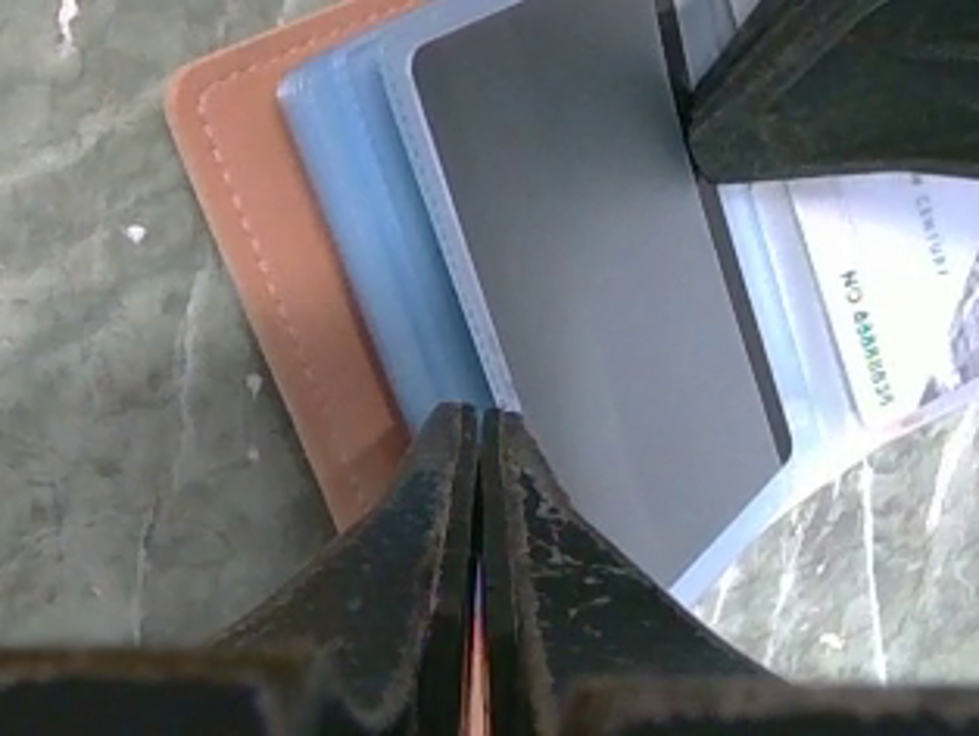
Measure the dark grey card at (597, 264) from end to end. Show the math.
True size ≈ 8.5 cm
Edges: (528, 2), (679, 571)
Apparent size = sqrt((679 - 528)^2 + (571 - 2)^2) = 589 px
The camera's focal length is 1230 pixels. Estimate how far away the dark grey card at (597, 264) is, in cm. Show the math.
Distance = focal length * true size / apparent size = 1230 * 8.5 / 589 = 17.8 cm
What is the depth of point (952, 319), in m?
0.21
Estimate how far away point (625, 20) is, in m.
0.17
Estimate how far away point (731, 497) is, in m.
0.19
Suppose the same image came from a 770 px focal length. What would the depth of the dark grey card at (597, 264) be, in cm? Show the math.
Distance = focal length * true size / apparent size = 770 * 8.5 / 589 = 11.1 cm
